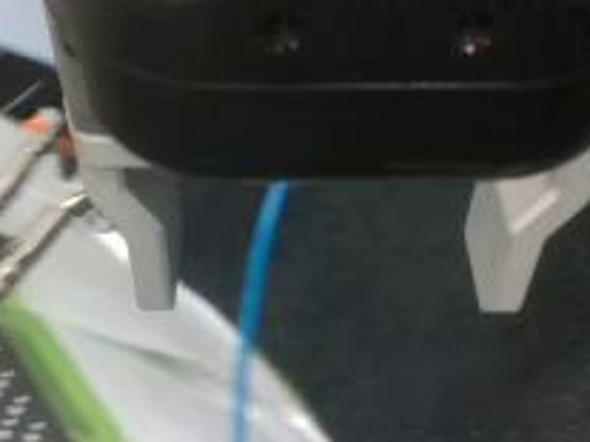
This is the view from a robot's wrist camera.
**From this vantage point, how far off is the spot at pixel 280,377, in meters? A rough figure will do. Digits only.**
0.91

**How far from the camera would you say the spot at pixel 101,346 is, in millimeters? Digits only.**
613

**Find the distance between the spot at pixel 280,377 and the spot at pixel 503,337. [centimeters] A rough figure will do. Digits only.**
26

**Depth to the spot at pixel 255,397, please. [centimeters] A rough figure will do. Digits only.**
80

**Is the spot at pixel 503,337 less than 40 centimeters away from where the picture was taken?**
no

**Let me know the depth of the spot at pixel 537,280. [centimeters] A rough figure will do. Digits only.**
74

